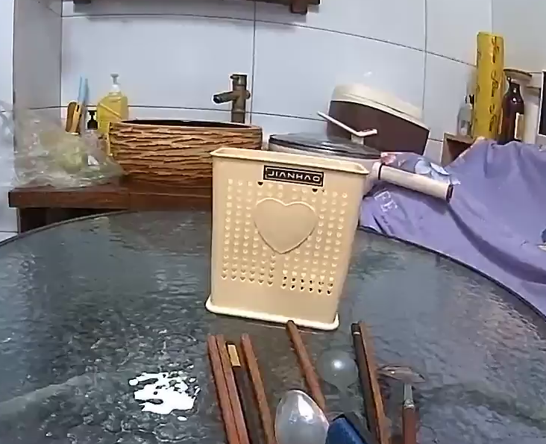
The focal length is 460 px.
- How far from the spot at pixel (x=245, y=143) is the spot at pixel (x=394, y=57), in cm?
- 73.2cm
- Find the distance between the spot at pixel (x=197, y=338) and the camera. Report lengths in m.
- 0.390m
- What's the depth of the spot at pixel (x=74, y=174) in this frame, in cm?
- 98.2cm
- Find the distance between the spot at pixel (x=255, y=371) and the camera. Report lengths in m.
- 0.340m
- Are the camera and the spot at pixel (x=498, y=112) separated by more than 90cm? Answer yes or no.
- Yes
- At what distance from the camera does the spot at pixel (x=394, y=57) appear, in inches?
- 56.9in
